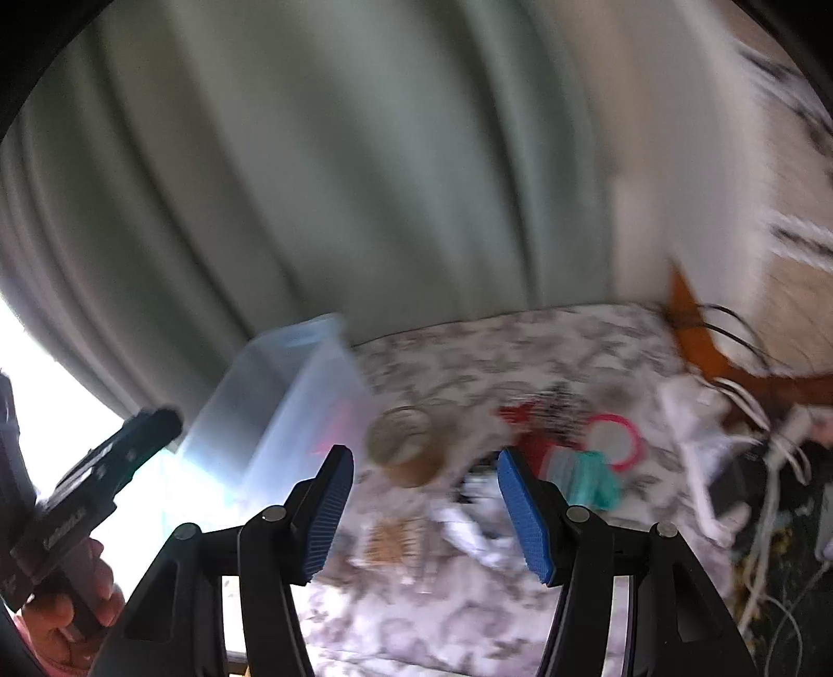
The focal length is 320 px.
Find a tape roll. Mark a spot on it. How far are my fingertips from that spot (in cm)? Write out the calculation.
Where the fingertips would meet: pixel (424, 453), depth ≈ 12.9 cm
Tape roll: pixel (406, 442), depth ≈ 41.6 cm
Forward = object depth − fingertip depth = 41.6 − 12.9 = 28.7 cm
Right of the fingertips ≈ -2.2 cm
Down from the fingertips ≈ 6.6 cm
Distance = √(forward² + right² + down²) = √(28.7² + (-2.2)² + 6.6²) = 29.5 cm
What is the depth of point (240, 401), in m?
0.44
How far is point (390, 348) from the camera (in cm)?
57.2
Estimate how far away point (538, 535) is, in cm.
7.3
